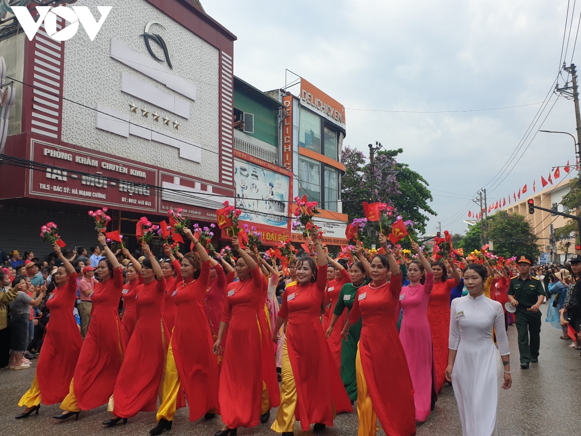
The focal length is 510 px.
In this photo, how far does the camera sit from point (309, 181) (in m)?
29.4

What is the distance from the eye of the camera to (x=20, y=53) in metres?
13.8

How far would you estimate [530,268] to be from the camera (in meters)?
9.01

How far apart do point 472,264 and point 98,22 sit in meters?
15.0

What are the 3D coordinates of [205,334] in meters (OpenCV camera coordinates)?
(-0.93, 1.27, 5.58)

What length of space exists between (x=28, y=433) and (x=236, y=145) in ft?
63.4

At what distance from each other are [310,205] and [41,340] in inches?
334

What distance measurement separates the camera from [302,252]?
23.4 metres

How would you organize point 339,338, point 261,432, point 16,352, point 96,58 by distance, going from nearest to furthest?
1. point 261,432
2. point 339,338
3. point 16,352
4. point 96,58

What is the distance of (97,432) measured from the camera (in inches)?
203

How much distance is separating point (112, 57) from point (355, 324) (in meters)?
13.4

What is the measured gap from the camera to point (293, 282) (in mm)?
6010

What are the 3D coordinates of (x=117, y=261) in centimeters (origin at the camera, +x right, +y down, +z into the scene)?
(-202, 51, 596)

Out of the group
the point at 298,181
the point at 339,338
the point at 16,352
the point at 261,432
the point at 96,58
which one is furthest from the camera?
the point at 298,181

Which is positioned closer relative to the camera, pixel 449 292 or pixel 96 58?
pixel 449 292

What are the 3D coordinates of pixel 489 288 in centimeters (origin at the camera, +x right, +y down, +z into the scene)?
(334, 117, 844)

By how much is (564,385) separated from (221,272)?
5124mm

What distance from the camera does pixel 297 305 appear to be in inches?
204

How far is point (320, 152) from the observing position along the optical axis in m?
30.5

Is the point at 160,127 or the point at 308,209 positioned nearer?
the point at 308,209

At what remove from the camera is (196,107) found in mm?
20033

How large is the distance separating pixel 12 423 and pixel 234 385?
2.54 metres
